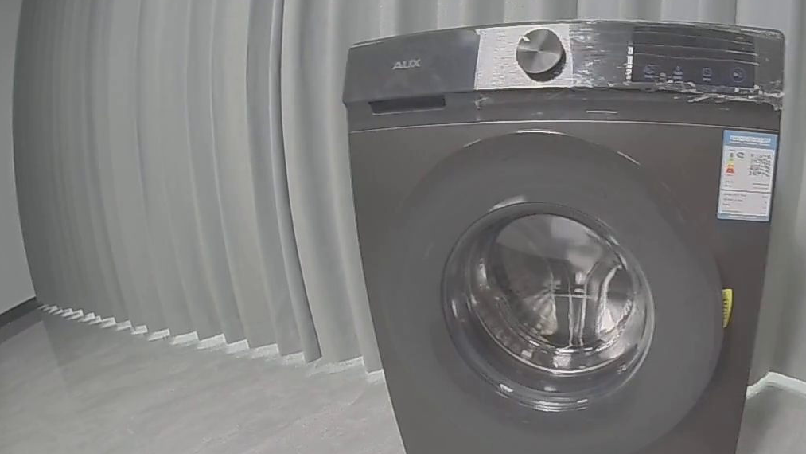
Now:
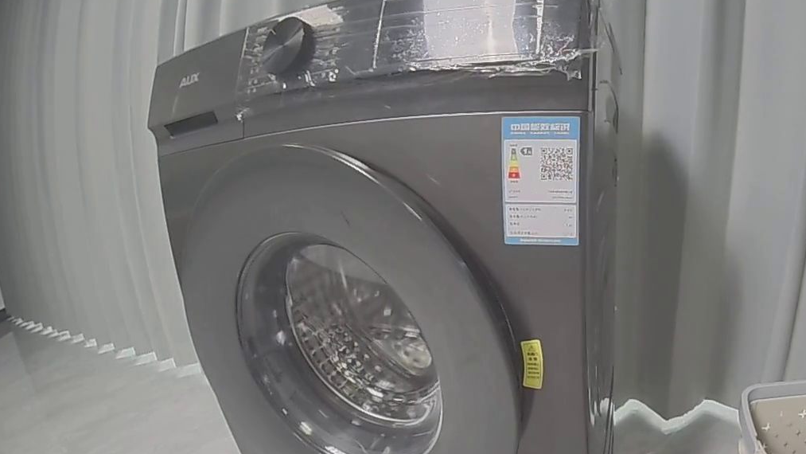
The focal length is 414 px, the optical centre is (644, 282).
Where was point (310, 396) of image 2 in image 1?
[490, 350]
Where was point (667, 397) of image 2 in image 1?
[752, 361]
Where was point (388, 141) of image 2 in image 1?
[633, 138]
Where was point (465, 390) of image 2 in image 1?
[677, 330]
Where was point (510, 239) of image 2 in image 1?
[722, 215]
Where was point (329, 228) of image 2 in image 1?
[569, 200]
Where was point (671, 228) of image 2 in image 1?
hidden
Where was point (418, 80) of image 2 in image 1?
[664, 96]
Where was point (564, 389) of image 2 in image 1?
[742, 327]
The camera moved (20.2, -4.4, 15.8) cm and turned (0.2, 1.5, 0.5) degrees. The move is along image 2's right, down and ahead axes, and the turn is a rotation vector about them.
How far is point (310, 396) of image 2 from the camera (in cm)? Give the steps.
In image 1: (490, 350)
Lens distortion: too large to triangulate
Estimated depth ≈ 46.6 cm
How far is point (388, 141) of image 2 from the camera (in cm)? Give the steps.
In image 1: (633, 138)
Lens distortion: too large to triangulate
Estimated depth ≈ 32.5 cm
